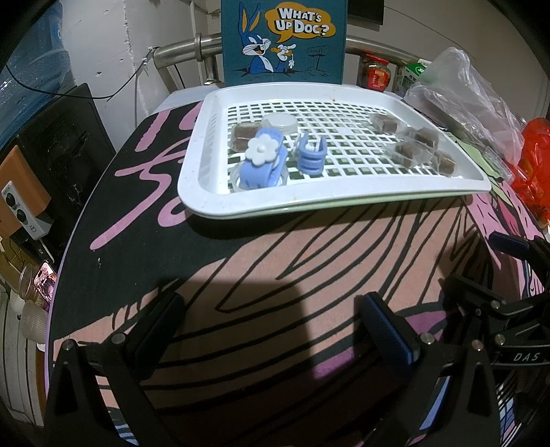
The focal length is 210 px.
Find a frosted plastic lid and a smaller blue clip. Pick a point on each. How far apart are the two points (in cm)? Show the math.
Frosted plastic lid: pixel (285, 123), depth: about 19.5 cm
Smaller blue clip: pixel (310, 160), depth: about 14.9 cm
Gap across the image: about 6.0 cm
Depth gap = 19.5 - 14.9 = 4.6 cm
Straight-line distance = sqrt(gap across the image^2 + depth gap^2) = sqrt(6.0^2 + 4.6^2) = 7.6 cm
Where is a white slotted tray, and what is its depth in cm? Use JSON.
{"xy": [344, 180], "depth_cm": 11.6}
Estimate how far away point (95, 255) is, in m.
0.127
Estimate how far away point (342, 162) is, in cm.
17.2
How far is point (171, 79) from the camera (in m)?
0.441
